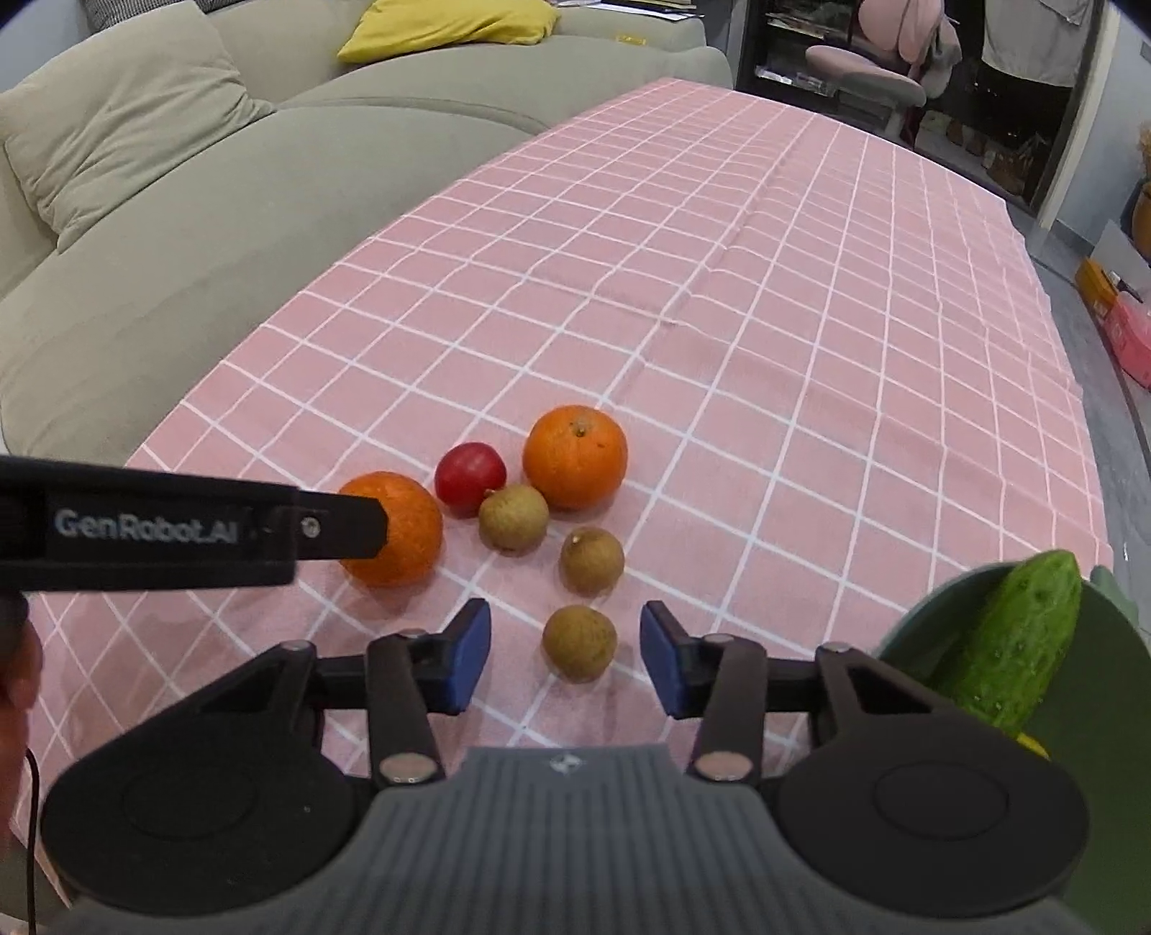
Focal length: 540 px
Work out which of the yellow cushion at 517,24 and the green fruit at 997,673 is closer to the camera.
the green fruit
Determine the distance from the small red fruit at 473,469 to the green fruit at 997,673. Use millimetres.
202 millimetres
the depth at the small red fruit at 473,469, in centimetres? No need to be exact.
22 centimetres
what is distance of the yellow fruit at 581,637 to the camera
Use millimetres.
181 millimetres
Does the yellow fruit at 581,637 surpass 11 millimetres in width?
yes
